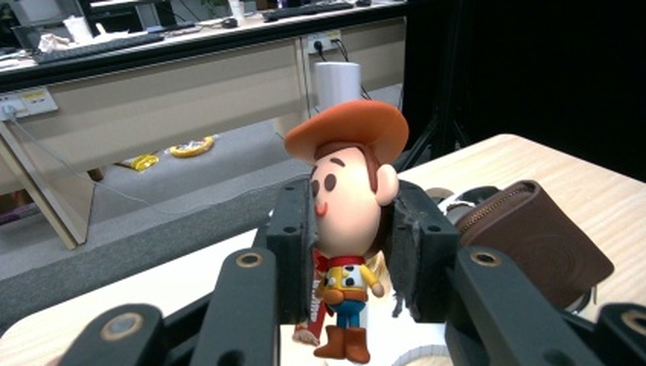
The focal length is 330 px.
Q1. What depth would a depth sensor at the camera report for point column 185, row 215 (feet)? Just the number.
A1. 4.9

Q2. What depth would a depth sensor at the camera report for point column 249, row 284 (feet)? Just the number.
A2. 0.2

Q3. I'm wondering how far point column 83, row 174 is from point column 2, row 136. In feet, please. Just the number.
A3. 1.8

